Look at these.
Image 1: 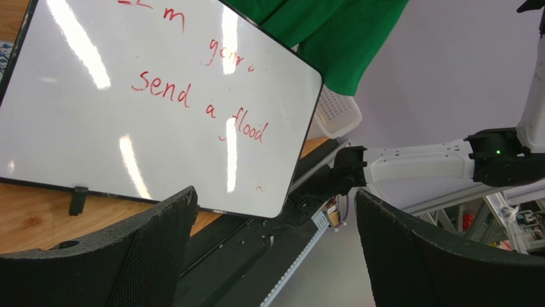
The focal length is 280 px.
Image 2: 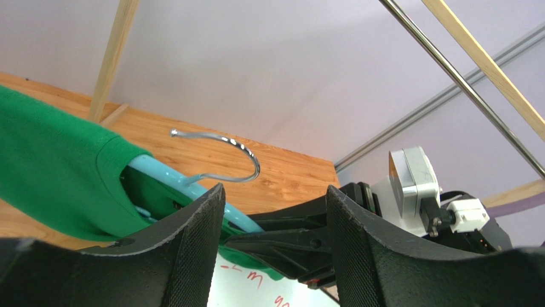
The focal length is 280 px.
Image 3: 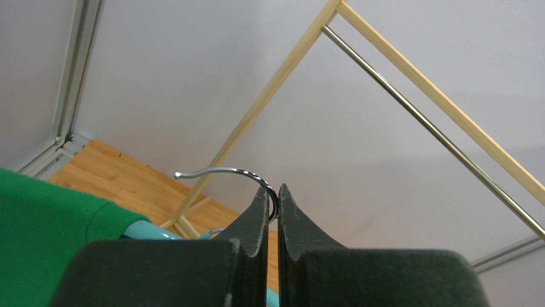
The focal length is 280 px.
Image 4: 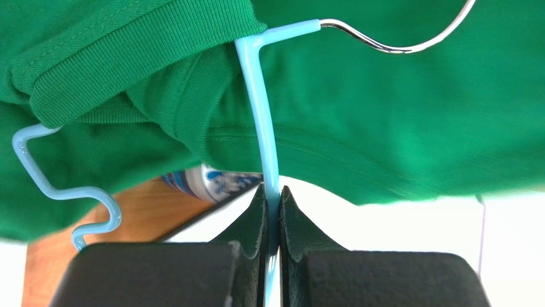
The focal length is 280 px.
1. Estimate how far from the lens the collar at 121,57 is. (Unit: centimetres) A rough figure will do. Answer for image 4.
10cm
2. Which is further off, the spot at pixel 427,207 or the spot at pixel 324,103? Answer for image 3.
the spot at pixel 427,207
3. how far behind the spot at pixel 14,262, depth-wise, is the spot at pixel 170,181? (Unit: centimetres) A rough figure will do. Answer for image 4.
6cm
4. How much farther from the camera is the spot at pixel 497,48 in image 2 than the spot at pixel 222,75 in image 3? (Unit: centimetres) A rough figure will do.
17cm
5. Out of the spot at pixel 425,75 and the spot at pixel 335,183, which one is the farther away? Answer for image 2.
the spot at pixel 335,183
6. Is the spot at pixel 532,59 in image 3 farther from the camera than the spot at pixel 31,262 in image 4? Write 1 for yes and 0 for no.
1
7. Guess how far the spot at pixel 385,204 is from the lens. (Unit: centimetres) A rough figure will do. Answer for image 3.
75cm
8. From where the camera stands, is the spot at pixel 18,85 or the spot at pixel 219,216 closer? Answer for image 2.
the spot at pixel 219,216
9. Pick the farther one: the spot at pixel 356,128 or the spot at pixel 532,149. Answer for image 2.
the spot at pixel 356,128
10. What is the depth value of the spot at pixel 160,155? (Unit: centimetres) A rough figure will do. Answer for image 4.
18cm
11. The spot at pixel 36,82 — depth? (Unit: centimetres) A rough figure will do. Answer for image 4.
10cm
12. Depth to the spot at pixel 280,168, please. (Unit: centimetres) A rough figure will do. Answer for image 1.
51cm
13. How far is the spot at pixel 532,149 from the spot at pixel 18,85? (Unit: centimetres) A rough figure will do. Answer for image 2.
118cm
